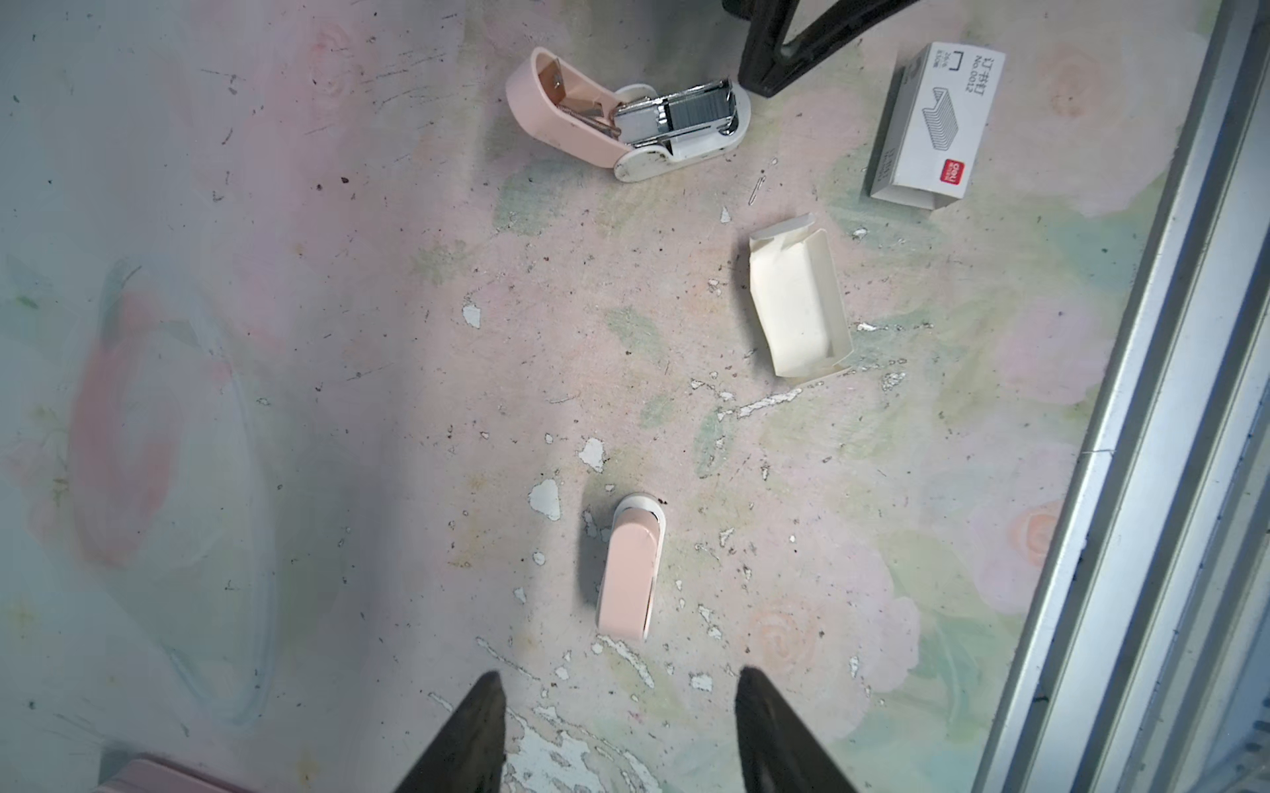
### How far from the camera would you say the staples is in centimeters? A rough figure will do.
Roughly 19 centimetres

### Can you tell how far the white sleeve is from the camera in centimeters? A rough figure will do.
Roughly 19 centimetres

### real length of the empty card tray in centimeters? A rough figure will do.
Roughly 7 centimetres

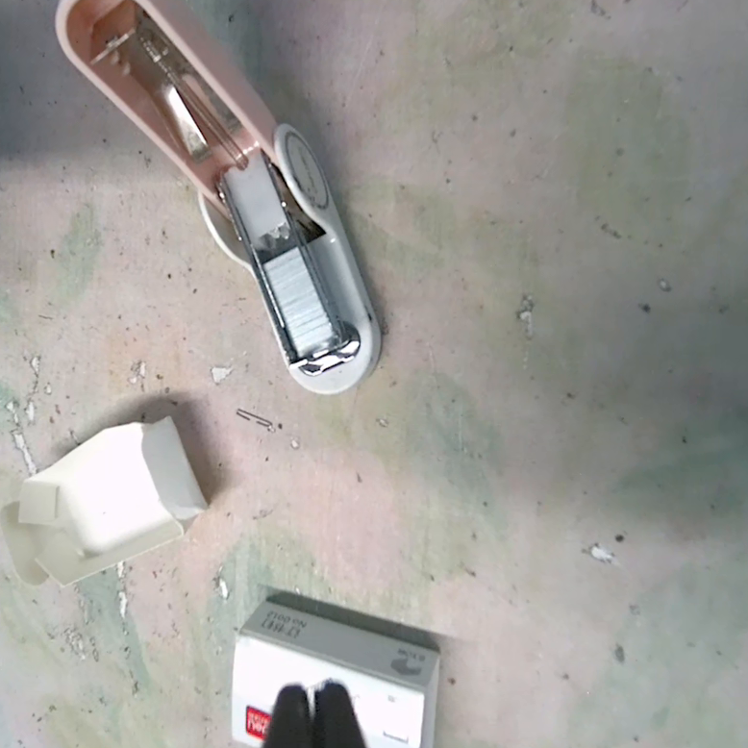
### How far from the camera would you say the white staple sleeve is in centimeters? A rough figure will do.
Roughly 17 centimetres

### Can you tell how far the empty white card tray is from the camera in centimeters? A rough figure will do.
Roughly 22 centimetres

